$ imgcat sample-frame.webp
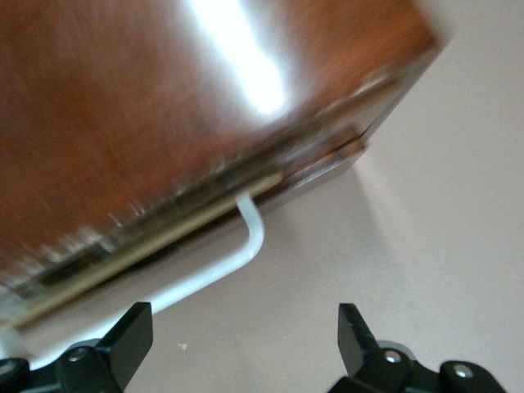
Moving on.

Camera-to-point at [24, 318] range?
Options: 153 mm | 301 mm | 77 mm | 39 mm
153 mm
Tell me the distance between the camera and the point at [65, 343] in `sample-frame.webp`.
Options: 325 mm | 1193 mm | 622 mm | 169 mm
325 mm
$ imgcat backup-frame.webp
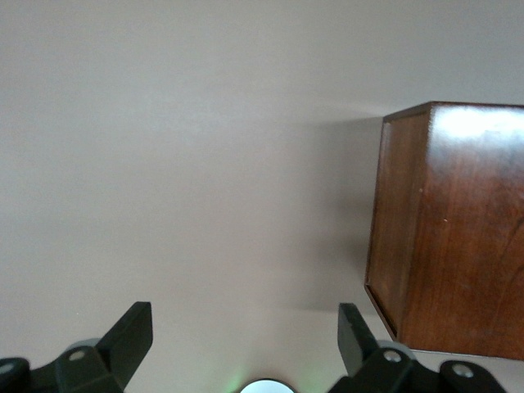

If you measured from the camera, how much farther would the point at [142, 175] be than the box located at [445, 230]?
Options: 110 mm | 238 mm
238 mm
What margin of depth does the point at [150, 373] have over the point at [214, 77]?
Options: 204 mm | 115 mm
115 mm
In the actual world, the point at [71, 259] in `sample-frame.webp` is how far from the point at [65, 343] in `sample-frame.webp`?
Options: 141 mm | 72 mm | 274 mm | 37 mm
274 mm
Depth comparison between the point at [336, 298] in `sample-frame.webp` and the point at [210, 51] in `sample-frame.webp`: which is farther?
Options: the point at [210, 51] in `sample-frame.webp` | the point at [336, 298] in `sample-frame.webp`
the point at [336, 298] in `sample-frame.webp`
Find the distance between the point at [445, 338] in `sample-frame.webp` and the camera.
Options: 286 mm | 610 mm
286 mm
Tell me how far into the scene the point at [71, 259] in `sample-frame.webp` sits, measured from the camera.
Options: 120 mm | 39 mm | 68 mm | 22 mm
120 mm
